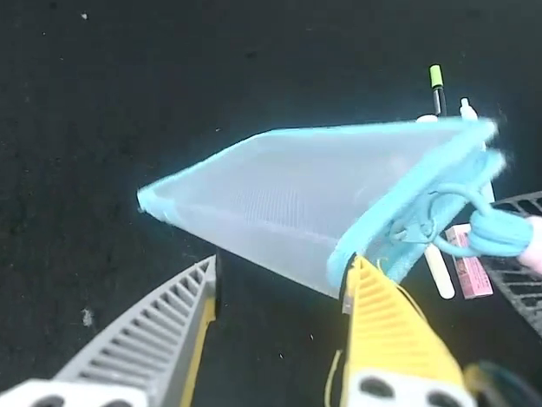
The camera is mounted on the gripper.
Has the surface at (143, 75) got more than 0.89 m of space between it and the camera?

no

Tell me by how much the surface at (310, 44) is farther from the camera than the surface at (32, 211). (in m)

0.085 m

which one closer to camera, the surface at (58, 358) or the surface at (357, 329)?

the surface at (357, 329)

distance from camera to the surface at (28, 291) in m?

0.301 m

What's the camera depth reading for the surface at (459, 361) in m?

0.310 m

